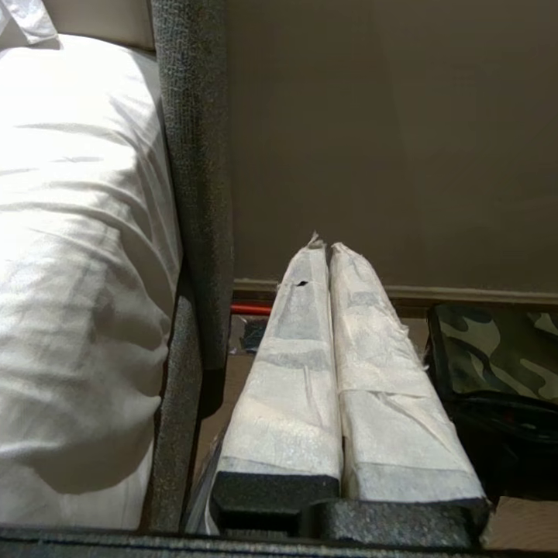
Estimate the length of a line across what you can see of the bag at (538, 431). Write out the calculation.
Real size ~ 29.2 cm
Opposite edges: (535, 498), (545, 313)
Size in pixels = sqrt((545 - 535)**2 + (498 - 313)**2) = 185 px
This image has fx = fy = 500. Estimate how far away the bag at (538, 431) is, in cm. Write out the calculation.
Depth = focal length * real size / size in pixels = 500 * 29.2 / 185 = 78.9 cm
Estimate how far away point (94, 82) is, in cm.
46.6
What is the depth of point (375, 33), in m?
0.686
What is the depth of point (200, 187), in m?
0.551
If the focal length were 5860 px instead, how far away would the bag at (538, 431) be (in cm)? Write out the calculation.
Depth = focal length * real size / size in pixels = 5860 * 29.2 / 185 = 924.9 cm
